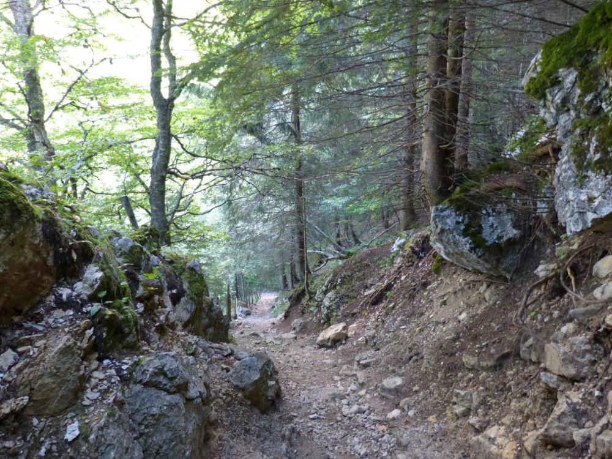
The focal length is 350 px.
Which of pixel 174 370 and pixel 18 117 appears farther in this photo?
pixel 18 117

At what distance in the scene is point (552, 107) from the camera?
154 inches

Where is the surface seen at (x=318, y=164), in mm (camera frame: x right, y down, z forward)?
(416, -2143, 11578)

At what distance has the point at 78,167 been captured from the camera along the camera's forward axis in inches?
299

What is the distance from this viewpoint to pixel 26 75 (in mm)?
9164

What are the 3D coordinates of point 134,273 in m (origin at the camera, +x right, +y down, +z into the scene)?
(-2.43, 0.63, 4.93)

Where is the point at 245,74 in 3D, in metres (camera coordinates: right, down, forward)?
(-0.99, -2.55, 5.74)

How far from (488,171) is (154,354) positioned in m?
5.73

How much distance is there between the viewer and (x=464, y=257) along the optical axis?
5617mm

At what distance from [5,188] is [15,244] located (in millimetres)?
507

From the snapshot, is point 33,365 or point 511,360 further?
point 511,360

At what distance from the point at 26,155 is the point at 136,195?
436 cm

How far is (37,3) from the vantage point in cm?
965

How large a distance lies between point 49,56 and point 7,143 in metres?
2.79

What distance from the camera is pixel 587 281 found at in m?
3.84

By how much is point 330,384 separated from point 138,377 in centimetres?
387

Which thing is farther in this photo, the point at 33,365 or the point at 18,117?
the point at 18,117

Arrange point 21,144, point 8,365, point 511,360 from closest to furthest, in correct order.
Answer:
point 8,365
point 511,360
point 21,144

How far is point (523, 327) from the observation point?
4082 millimetres

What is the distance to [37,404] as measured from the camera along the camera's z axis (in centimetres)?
268

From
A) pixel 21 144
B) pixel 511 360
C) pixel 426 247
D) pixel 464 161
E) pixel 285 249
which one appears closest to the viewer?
pixel 511 360

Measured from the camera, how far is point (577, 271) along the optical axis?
404 centimetres

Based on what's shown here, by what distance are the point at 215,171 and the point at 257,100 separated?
4660 mm
